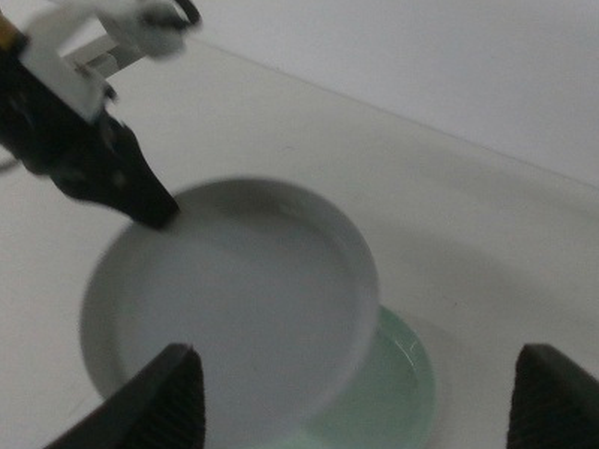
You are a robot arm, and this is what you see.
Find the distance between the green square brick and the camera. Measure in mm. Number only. not in this picture
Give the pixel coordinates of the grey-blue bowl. 235,306
